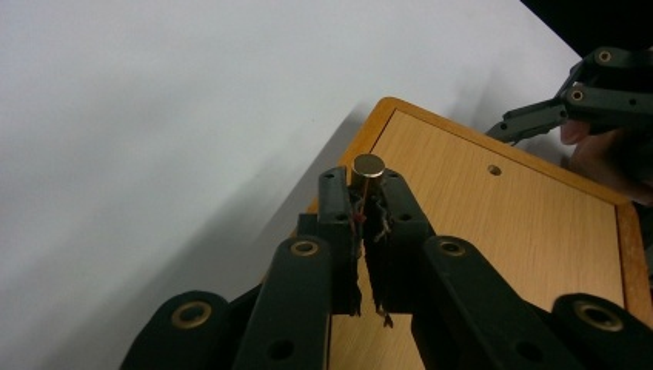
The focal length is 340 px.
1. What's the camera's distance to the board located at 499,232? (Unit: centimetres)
11.6
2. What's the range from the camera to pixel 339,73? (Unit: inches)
7.2
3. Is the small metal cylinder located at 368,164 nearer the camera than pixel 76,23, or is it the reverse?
small metal cylinder located at 368,164
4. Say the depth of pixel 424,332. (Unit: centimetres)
6.6
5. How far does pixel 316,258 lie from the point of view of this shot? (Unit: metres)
0.063
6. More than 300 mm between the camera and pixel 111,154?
Nope.
